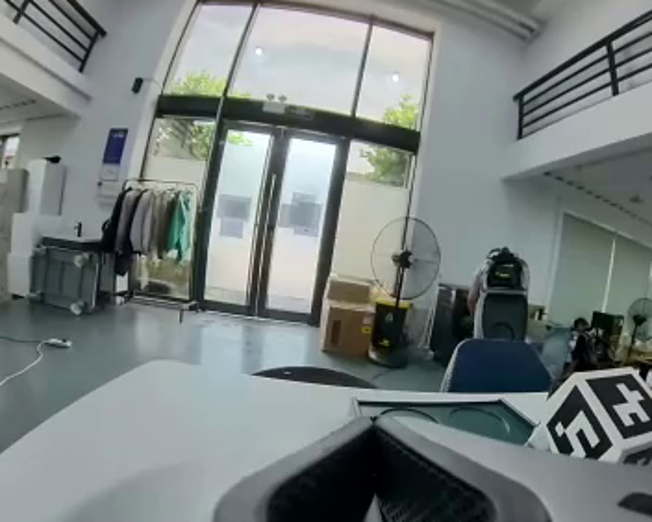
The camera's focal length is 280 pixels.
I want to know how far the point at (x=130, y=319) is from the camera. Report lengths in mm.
Approximately 2781 millimetres
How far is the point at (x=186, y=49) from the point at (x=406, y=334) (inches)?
Approximately 195.9 inches
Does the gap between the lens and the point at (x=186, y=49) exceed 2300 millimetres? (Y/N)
Y
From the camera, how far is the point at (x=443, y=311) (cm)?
Approximately 281.5 centimetres
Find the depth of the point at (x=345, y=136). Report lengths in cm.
Approximately 349.6 centimetres
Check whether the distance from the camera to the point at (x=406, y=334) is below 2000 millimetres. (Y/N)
N
